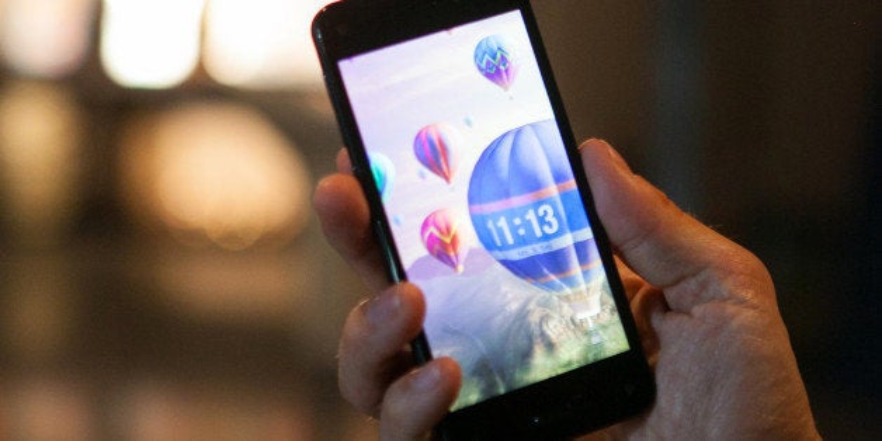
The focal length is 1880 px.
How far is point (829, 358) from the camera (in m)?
0.752
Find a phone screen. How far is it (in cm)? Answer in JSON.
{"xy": [485, 205], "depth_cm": 52.9}
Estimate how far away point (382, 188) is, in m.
0.522
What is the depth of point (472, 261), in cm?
52.8
